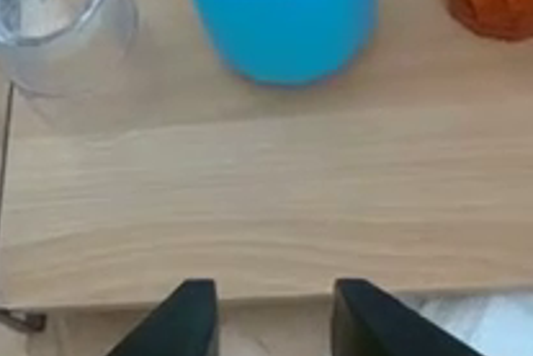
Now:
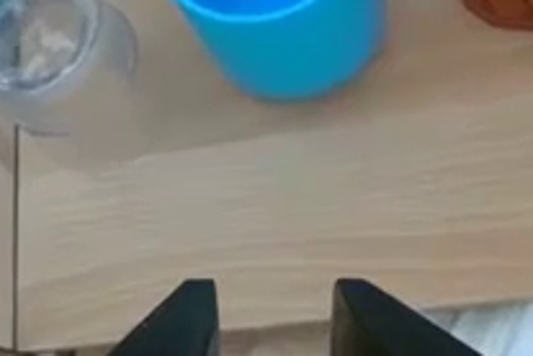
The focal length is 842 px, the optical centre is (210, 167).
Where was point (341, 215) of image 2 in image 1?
[319, 198]
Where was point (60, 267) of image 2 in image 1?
[41, 229]
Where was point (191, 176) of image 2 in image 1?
[178, 152]
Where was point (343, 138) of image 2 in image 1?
[327, 126]
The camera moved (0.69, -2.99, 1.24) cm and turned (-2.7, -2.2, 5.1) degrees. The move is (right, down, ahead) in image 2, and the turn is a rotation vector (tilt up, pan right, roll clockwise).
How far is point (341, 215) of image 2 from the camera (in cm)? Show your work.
Same point in image 1: (319, 198)
Lens distortion: small
With the camera's turn undone = (319, 198) rotated by (2.7, 2.2, -5.1) degrees = (353, 147)
Disparity in y = 147 − 215 = -68 px
Pixels from centre = 147 − 167 = -20 px
Depth = (focal length × move down − pixels from centre × move ahead) ÷ disparity = (842 × (-2.99) − (-20) × 1.24) ÷ (-68) = (-2517.58 − (-24.8)) ÷ (-68) = -2492.78 ÷ (-68) = 36.7 cm
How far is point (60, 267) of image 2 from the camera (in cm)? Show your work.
Same point in image 1: (41, 229)
Lens distortion: small
With the camera's turn undone = (41, 229) rotated by (2.7, 2.2, -5.1) degrees = (79, 202)
Disparity in y = 202 − 267 = -65 px
Pixels from centre = 202 − 167 = 35 px
Depth = (focal length × move down − pixels from centre × move ahead) ÷ disparity = (842 × (-2.99) − 35 × 1.24) ÷ (-65) = (-2517.58 − 43.4) ÷ (-65) = -2560.98 ÷ (-65) = 39.4 cm
